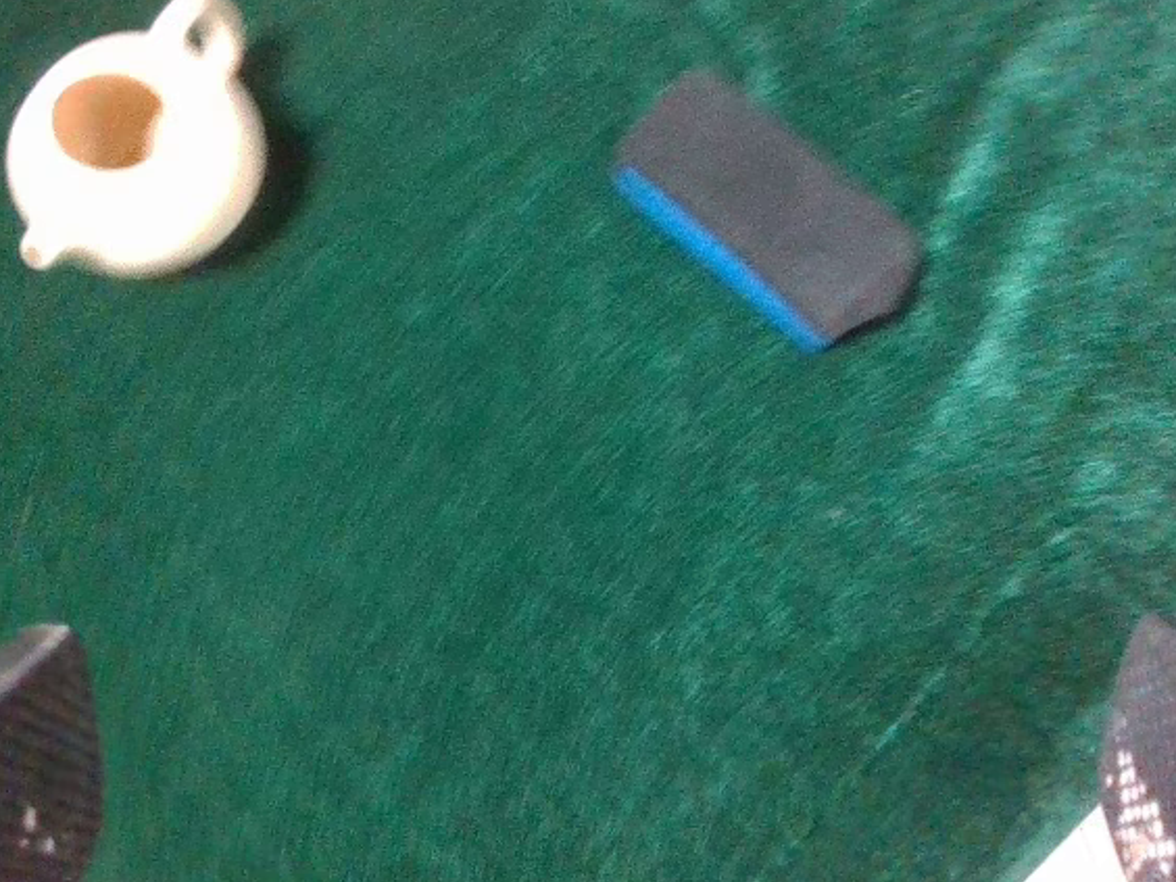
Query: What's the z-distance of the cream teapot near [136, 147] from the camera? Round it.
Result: 50 centimetres.
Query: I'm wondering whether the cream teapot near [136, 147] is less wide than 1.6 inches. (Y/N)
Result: N.
